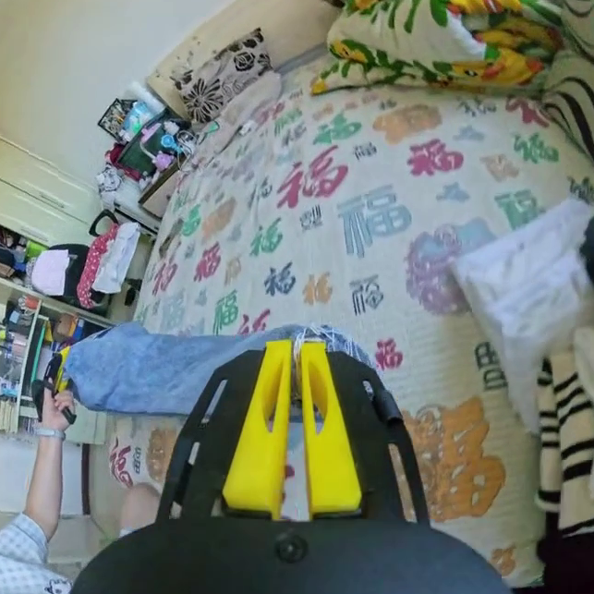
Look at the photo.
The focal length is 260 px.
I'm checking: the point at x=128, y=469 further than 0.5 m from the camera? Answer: Yes
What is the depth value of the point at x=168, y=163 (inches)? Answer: 79.5 in
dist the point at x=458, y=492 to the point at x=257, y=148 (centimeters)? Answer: 141.1 cm
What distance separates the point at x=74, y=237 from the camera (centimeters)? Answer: 242.0 cm
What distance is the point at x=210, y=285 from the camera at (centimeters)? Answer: 83.9 cm
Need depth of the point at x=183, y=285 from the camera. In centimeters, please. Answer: 96.3 cm
